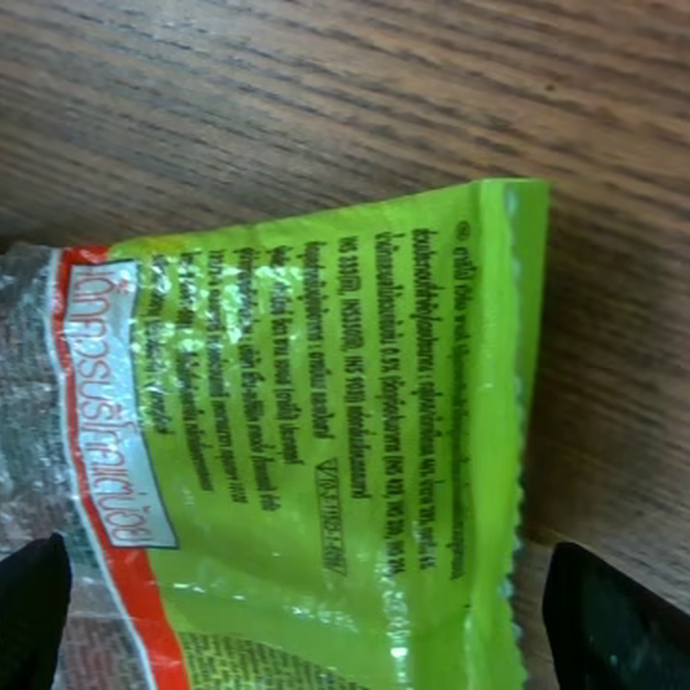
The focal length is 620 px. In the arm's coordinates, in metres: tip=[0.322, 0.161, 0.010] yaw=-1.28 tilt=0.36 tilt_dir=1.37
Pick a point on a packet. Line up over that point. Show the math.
Packet: pixel (225, 401)
Going straight down, the gripper lands at: (306, 569)
Offset right in the image ≈ -0.011 m
Offset up in the image ≈ 0.027 m
Image right, in the arm's axes = (cos(yaw), sin(yaw)) = (cos(-1.28), sin(-1.28)) = (0.287, -0.958)
Image up, in the arm's axes = (-sin(yaw), cos(yaw)) = (0.958, 0.287)
Move = offset right * image right + offset up * image up = -0.011 * (0.287, -0.958) + 0.027 * (0.958, 0.287) = (0.023, 0.018) m
New position = tip + move = (0.322, 0.161) + (0.023, 0.018) = (0.345, 0.179) m
Distance to move = sqrt(0.023^2 + 0.018^2) = 0.029 m
Lined up before the move (within 0.02 m)? 0.029 >= 0.02, so no
